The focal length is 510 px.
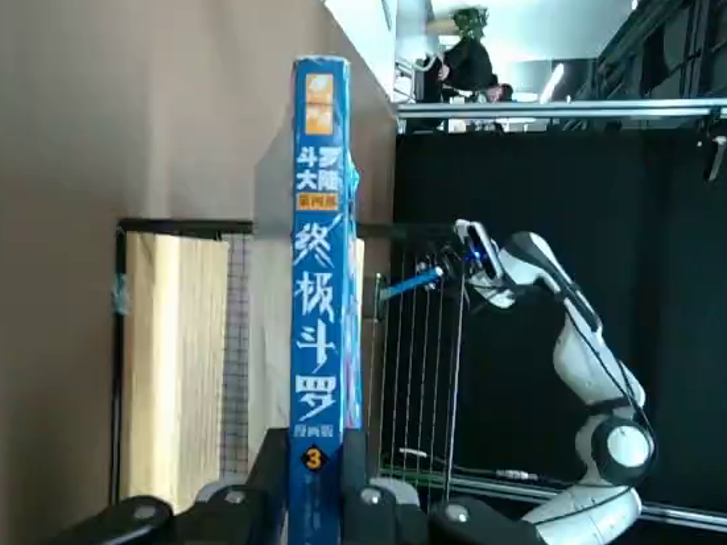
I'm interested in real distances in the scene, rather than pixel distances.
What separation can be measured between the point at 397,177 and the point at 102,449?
133.4cm

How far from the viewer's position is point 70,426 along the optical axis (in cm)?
33.4

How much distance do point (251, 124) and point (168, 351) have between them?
293 mm

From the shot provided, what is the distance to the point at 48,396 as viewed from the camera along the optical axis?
314 millimetres

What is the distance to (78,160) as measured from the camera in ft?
1.096

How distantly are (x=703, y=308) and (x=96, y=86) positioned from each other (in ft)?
5.324

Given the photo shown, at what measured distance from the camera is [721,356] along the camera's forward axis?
1475mm

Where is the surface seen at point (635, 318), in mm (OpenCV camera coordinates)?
(790, 135, 1506)

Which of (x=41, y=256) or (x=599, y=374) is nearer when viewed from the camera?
(x=41, y=256)

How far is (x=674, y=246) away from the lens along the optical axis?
1.472m

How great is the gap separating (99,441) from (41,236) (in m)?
0.157

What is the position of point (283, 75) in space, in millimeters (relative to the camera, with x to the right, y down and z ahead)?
(-106, -258, 676)

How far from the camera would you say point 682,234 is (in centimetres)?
146.6

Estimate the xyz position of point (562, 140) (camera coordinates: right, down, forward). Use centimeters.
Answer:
(57.2, -37.9, 150.3)

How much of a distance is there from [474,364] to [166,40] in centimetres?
136.0

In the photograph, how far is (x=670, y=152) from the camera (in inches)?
56.98

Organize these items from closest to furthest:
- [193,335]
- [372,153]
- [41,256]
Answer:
[41,256]
[193,335]
[372,153]

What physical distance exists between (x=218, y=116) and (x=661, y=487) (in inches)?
65.27

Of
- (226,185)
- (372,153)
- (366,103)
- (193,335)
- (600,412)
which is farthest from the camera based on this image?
(372,153)

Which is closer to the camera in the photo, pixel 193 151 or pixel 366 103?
pixel 193 151

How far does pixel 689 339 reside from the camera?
4.873 feet

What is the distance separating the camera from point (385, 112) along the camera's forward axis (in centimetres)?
139.1
